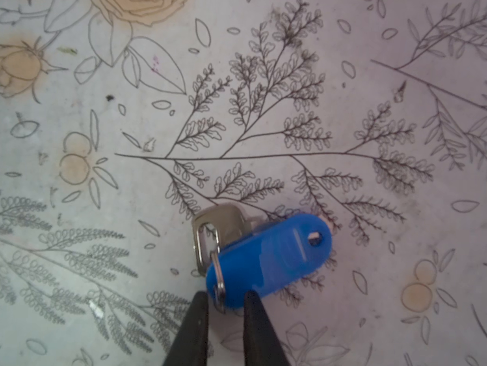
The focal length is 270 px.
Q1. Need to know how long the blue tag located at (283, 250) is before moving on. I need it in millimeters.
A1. It's about 41mm long.

